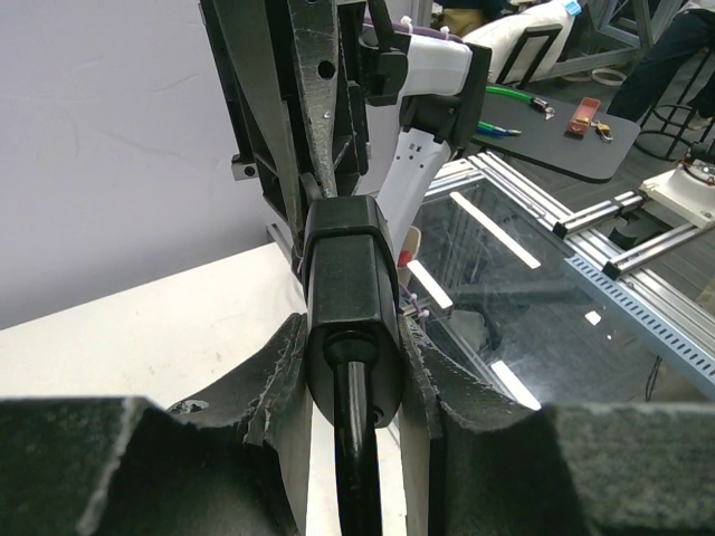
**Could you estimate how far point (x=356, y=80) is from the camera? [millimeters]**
236 mm.

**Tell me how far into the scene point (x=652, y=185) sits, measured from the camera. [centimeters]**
91.3 cm.

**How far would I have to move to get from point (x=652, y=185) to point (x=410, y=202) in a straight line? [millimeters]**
662 mm.

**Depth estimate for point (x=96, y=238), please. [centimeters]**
70.1 cm.

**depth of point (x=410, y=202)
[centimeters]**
56.4 cm.

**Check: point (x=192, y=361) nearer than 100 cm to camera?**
Yep.

